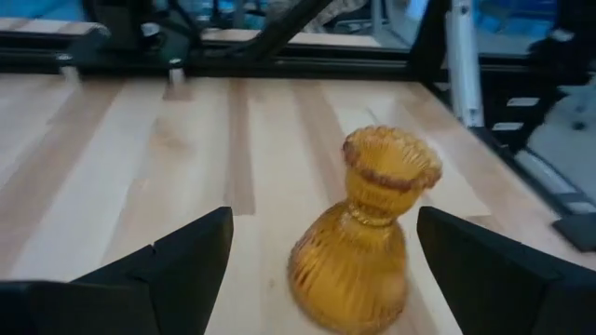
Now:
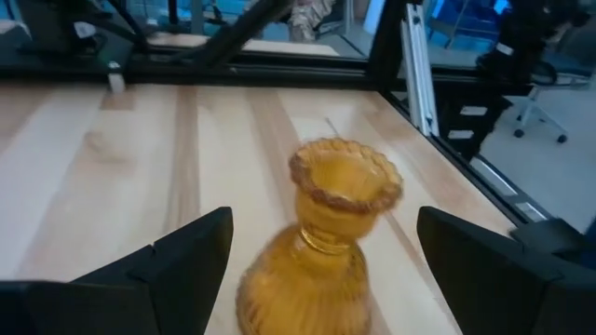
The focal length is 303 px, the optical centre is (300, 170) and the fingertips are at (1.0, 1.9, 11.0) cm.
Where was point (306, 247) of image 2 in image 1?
[353, 221]
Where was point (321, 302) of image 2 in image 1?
[364, 271]
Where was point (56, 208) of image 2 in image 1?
[135, 188]
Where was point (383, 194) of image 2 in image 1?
[424, 175]
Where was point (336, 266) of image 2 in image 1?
[379, 238]
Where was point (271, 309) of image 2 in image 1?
[319, 275]
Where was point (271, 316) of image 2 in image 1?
[319, 282]
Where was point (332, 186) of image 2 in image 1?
[378, 167]
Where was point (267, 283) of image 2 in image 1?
[315, 253]
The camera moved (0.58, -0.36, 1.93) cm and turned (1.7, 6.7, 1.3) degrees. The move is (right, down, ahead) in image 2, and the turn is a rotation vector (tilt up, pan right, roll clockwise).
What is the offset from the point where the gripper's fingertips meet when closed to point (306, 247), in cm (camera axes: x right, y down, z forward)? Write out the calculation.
Same point in image 1: (353, 221)
Lens distortion: small
With the camera's turn undone = (353, 221) rotated by (-1.7, -6.7, -1.3) degrees = (318, 229)
Shift in y = 229 − 247 = -18 px
Pixels from centre = 229 − 170 = 59 px
Depth = (focal length × move down − pixels from centre × move ahead) / shift = (303 × (-0.36) − 59 × 1.93) / (-18) = (-109.08 − 113.87) / (-18) = -222.95 / (-18) = 12.4 cm
Right of the camera = (x − centre x) × depth / focal length = (306 − 300) × 12.4 / 303 = 0.2 cm
Down from the camera = (y − centre y) × depth / focal length = (247 − 170) × 12.4 / 303 = 3.2 cm
Offset = (right, down, depth) − fingertips = (0.2, 3.2, 12.4) − (1.0, 1.9, 11.0) = (-0.8, 1.3, 1.4) cm
Is that point where the fingertips would close? maybe
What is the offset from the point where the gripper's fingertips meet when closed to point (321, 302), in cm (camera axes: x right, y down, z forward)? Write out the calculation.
Same point in image 1: (364, 271)
Lens distortion: small
With the camera's turn undone = (364, 271) rotated by (-1.7, -6.7, -1.3) degrees = (331, 278)
Shift in y = 278 − 302 = -24 px
Pixels from centre = 278 − 170 = 108 px
Depth = (focal length × move down − pixels from centre × move ahead) / shift = (303 × (-0.36) − 108 × 1.93) / (-24) = (-109.08 − 208.44) / (-24) = -317.52 / (-24) = 13.2 cm
Right of the camera = (x − centre x) × depth / focal length = (321 − 300) × 13.2 / 303 = 0.9 cm
Down from the camera = (y − centre y) × depth / focal length = (302 − 170) × 13.2 / 303 = 5.8 cm
Offset = (right, down, depth) − fingertips = (0.9, 5.8, 13.2) − (1.0, 1.9, 11.0) = (-0.1, 3.9, 2.2) cm
Is that point where the fingertips would close? no
